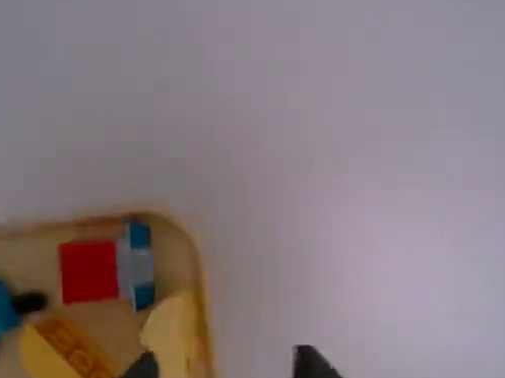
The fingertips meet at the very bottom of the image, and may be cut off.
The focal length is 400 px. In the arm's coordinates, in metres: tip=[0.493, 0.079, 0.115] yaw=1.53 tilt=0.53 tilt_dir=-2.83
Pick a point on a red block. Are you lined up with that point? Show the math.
Red block: pixel (88, 262)
Going straight down, the gripper lands at: (274, 294)
Gap right in the picture ≈ -0.096 m
Gap up in the picture ≈ 0.019 m
Picture right, in the arm's axes = (cos(yaw), sin(yaw)) = (cos(1.53), sin(1.53)) = (0.041, 0.999)
Picture up, in the arm's axes = (-sin(yaw), cos(yaw)) = (-0.999, 0.041)
Move = gap right · picture right + gap up · picture up = -0.096 · (0.041, 0.999) + 0.019 · (-0.999, 0.041) = (-0.023, -0.095) m
Target = tip + move = (0.493, 0.079) + (-0.023, -0.095) = (0.470, -0.016) m
Length of the move = √((-0.023)² + (-0.095)²) = 0.098 m
Lined up (within 0.02 m)? 0.098 ≥ 0.02, so no
